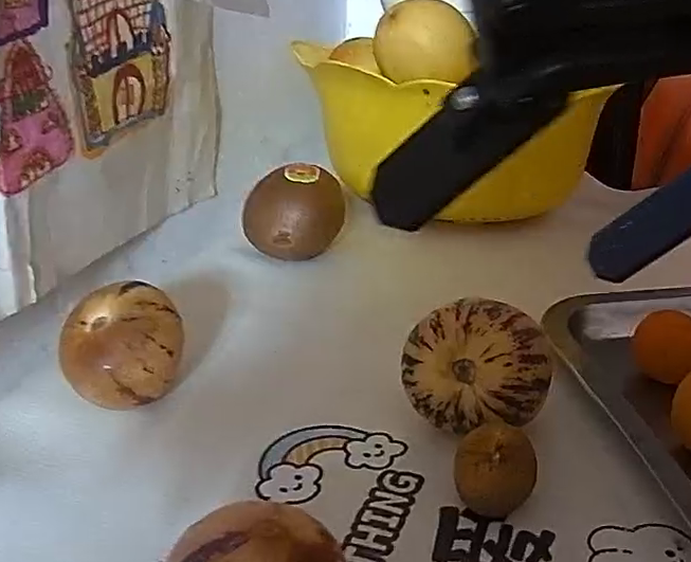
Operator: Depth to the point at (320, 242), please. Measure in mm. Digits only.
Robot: 423
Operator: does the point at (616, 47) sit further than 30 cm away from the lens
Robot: no
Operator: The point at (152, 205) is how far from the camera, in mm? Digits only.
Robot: 385
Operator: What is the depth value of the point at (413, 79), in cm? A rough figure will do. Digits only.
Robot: 41
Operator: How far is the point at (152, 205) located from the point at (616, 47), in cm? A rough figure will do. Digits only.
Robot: 29
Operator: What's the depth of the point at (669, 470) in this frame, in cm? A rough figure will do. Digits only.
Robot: 24
